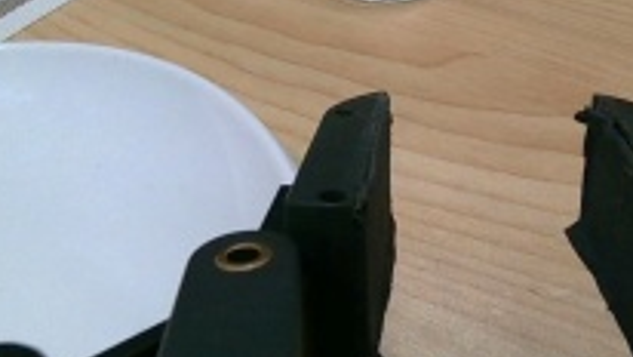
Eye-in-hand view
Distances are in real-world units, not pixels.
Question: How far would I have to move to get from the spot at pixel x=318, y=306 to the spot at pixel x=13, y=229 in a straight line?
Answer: roughly 126 mm

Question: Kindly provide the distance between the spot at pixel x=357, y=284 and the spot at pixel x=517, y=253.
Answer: roughly 84 mm

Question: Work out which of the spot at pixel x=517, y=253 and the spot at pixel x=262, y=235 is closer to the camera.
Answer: the spot at pixel x=262, y=235

